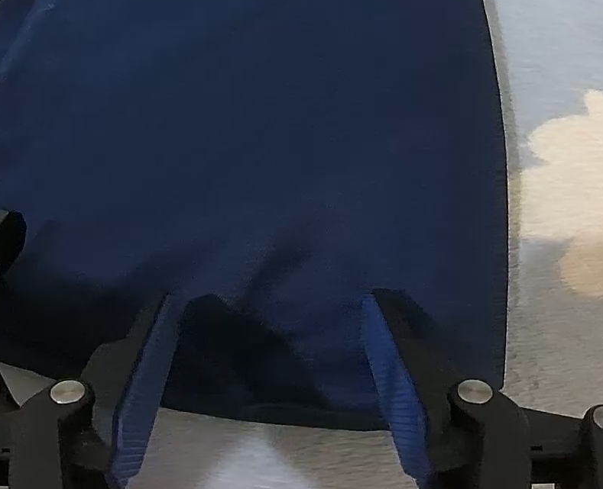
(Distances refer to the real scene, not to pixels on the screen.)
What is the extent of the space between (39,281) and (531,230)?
180 millimetres

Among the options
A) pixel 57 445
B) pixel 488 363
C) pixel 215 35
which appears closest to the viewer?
pixel 57 445

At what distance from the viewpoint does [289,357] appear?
0.133 m

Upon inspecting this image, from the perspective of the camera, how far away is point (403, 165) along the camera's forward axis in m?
0.143

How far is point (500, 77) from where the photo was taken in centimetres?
19.4

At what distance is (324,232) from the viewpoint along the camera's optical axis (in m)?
0.136

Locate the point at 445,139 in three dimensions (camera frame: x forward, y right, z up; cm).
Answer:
(14.7, 4.7, 3.3)

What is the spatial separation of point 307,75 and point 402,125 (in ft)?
0.126

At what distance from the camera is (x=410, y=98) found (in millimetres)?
151

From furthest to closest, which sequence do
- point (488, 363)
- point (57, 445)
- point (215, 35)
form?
point (215, 35) > point (488, 363) > point (57, 445)

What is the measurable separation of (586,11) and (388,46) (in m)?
0.145

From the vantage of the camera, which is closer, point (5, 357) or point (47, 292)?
point (47, 292)

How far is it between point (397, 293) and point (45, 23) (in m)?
0.208

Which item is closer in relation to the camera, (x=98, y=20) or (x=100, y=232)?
(x=100, y=232)

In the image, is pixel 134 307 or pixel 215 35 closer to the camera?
pixel 134 307

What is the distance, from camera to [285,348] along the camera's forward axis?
13.2cm

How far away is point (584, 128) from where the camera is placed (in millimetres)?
176

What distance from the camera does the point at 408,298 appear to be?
0.129 metres

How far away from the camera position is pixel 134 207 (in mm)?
150

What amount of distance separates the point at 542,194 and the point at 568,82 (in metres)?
0.066

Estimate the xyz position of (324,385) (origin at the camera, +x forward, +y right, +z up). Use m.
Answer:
(0.132, 0.007, -0.041)

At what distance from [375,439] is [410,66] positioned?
12.9 cm

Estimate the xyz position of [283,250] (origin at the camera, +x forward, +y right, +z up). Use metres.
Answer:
(0.135, -0.005, -0.002)
